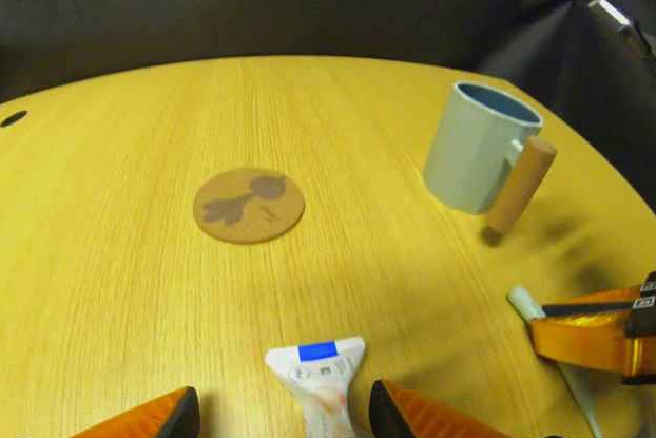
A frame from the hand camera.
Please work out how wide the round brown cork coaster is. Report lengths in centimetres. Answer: 7.8 centimetres
